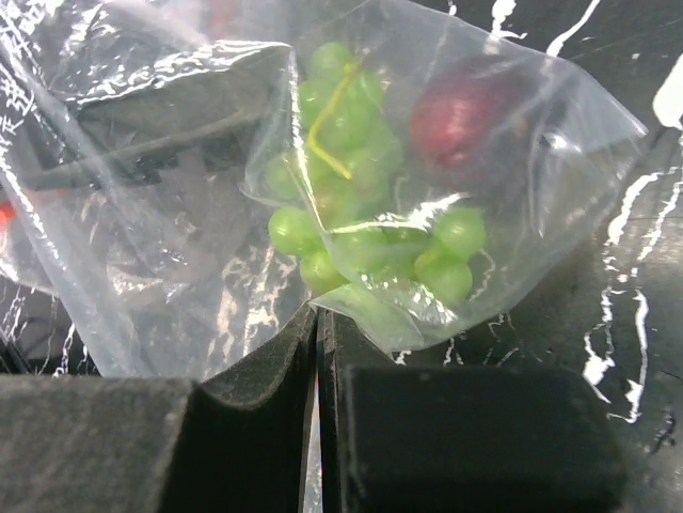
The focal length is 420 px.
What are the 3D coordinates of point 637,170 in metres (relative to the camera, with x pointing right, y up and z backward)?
(0.102, 0.031, -0.144)

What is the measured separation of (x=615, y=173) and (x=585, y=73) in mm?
40

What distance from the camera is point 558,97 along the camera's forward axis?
16.1 centimetres

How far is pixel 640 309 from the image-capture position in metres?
0.14

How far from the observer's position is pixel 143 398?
0.03 metres

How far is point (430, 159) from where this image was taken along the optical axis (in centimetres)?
18.0

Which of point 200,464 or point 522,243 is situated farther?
point 522,243

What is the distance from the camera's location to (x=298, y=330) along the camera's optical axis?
0.11 m

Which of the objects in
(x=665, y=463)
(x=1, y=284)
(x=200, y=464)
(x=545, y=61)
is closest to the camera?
(x=200, y=464)

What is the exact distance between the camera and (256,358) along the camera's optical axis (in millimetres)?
93

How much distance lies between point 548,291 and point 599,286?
0.02 m

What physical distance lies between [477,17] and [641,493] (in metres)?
0.19

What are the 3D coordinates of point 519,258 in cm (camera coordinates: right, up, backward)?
(6.9, 0.1, -16.4)

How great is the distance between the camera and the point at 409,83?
189 mm

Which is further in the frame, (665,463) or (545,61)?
(545,61)

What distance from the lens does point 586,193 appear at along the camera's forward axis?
152mm

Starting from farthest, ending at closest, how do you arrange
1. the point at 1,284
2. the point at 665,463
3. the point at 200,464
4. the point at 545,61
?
the point at 1,284 > the point at 545,61 > the point at 665,463 > the point at 200,464

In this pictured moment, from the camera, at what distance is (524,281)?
0.16 meters

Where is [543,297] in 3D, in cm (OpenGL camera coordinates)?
(7.6, -1.4, -15.9)

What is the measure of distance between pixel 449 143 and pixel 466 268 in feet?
0.17

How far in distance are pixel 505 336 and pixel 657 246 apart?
2.36 inches

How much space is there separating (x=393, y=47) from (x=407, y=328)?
0.13m
